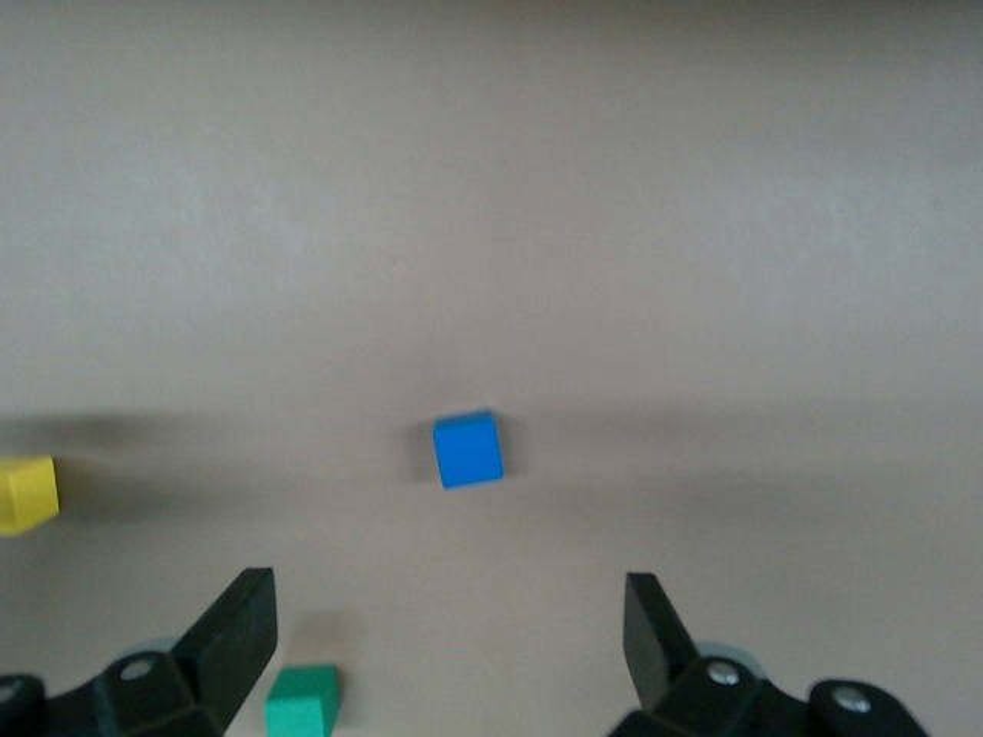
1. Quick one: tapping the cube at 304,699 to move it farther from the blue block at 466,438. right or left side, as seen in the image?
right
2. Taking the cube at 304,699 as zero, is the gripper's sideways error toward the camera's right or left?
right
